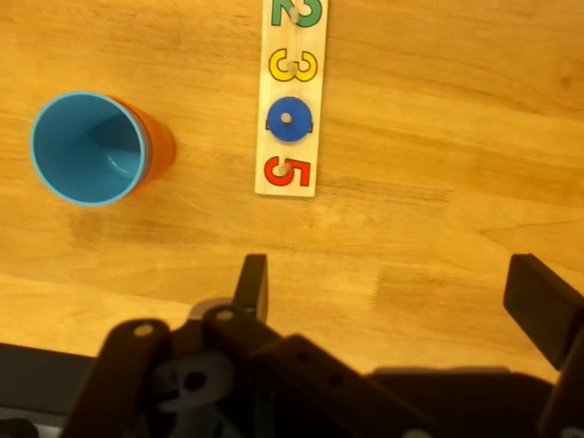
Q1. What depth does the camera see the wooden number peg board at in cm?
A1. I'd say 40.1 cm.

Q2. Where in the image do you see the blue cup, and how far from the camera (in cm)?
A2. x=83, y=149, 38.5 cm

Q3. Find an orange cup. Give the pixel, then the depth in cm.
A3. x=164, y=145, 38.2 cm

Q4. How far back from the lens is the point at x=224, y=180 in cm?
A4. Roughly 41.9 cm from the viewpoint.

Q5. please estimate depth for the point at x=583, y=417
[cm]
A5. About 7.1 cm.

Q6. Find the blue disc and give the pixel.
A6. x=288, y=119

